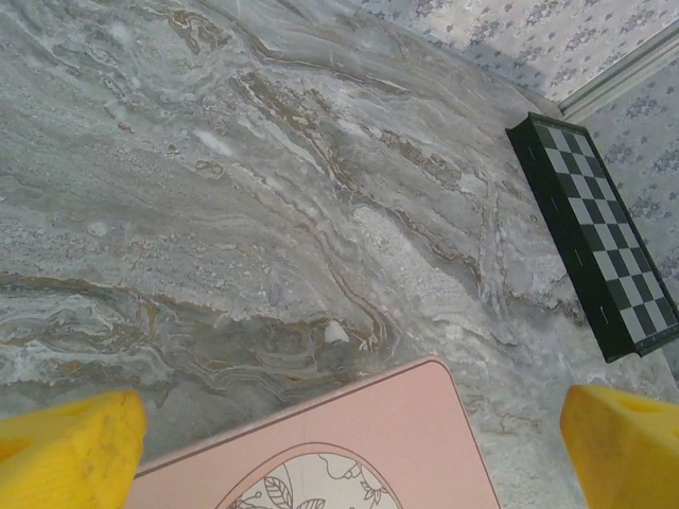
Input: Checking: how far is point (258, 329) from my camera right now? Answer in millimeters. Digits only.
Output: 292
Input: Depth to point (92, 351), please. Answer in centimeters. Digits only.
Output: 23.4
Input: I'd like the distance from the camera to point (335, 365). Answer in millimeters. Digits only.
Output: 315
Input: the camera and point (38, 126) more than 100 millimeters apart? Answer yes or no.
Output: Yes.
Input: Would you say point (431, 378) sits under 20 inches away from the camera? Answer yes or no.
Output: Yes.
